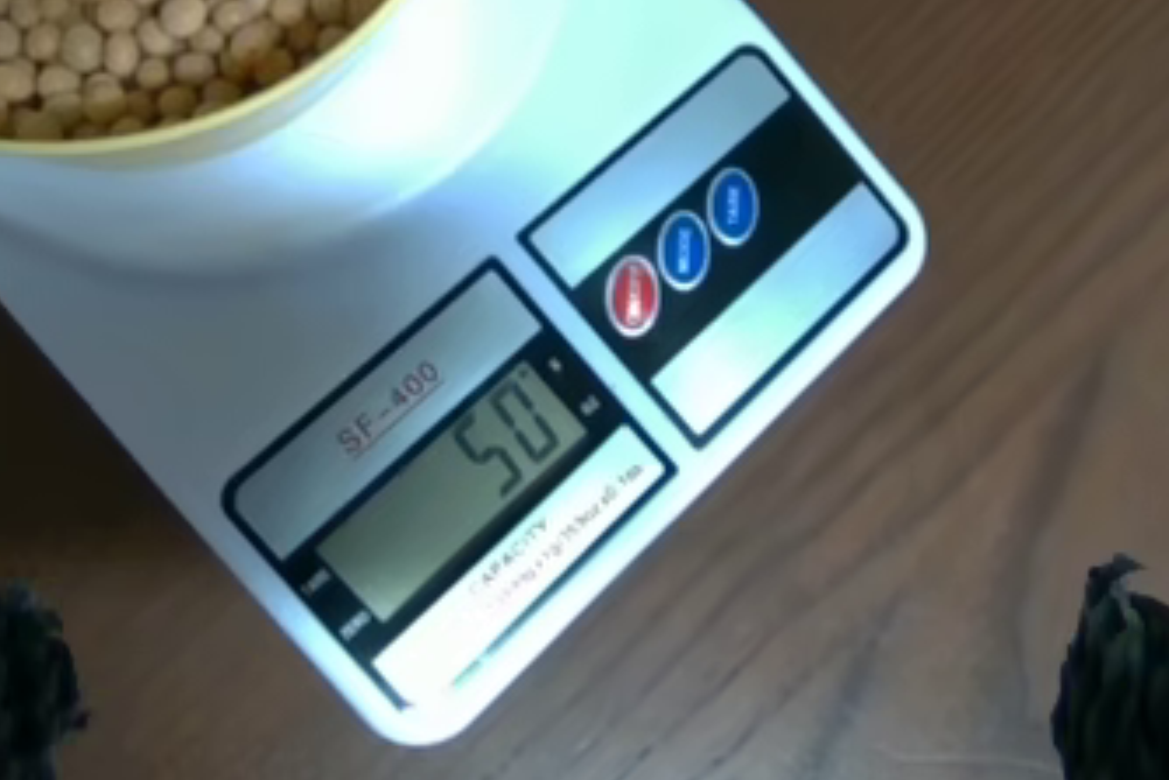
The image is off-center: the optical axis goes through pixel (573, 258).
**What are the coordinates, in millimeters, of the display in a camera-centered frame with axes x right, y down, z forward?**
(-13, 35, 217)

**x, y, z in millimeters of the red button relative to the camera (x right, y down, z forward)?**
(11, 5, 228)

